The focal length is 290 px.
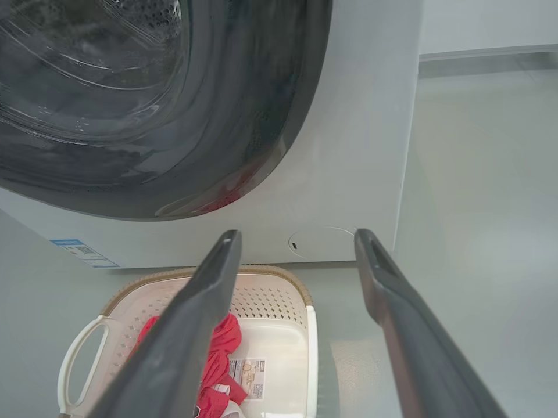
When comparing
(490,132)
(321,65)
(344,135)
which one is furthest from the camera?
(490,132)

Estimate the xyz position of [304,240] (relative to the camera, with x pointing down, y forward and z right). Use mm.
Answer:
(51, 461, 43)

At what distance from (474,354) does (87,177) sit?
561mm

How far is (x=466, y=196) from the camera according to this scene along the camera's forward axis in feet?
1.795

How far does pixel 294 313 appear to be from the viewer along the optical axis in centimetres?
41.2

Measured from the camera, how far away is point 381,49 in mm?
241

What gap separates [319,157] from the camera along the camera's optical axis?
329mm

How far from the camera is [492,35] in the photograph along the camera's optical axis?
702 mm

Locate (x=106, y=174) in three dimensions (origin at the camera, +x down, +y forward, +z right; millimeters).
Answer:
(-40, 359, -200)

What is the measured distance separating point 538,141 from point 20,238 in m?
1.337

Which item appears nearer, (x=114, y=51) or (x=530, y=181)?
(x=114, y=51)

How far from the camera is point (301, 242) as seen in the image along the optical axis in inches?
18.27

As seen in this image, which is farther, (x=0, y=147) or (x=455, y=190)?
(x=455, y=190)

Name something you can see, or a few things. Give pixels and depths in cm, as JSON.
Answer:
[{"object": "basket", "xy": [270, 299], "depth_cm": 42.0}]

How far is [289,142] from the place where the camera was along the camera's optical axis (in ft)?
0.939

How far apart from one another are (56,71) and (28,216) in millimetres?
277

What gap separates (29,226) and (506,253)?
2.683ft

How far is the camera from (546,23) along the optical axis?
2.173ft
